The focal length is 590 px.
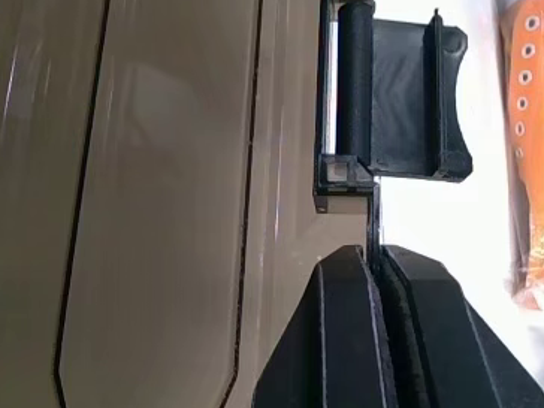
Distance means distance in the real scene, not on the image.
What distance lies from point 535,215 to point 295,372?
27.5 centimetres

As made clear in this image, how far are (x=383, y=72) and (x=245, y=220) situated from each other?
0.160 ft

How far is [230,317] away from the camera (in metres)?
0.131

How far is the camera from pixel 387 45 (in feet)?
0.365

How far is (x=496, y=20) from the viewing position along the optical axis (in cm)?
35.0

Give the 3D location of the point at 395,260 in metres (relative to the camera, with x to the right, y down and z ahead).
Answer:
(0.018, 0.008, 0.085)

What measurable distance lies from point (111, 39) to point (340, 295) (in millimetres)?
95

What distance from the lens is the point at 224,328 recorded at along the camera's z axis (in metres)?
0.130

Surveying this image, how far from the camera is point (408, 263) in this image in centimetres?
8.4

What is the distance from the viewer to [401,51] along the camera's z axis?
0.110m

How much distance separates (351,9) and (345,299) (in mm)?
62

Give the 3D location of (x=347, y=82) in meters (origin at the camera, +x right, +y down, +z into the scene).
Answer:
(0.014, -0.023, 0.112)

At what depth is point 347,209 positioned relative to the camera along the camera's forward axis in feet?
0.343

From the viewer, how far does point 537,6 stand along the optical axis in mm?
317

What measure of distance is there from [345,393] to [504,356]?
0.019 metres

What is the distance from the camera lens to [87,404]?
0.380ft

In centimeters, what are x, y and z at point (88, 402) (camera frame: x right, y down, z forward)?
(-3.6, 4.0, 11.6)
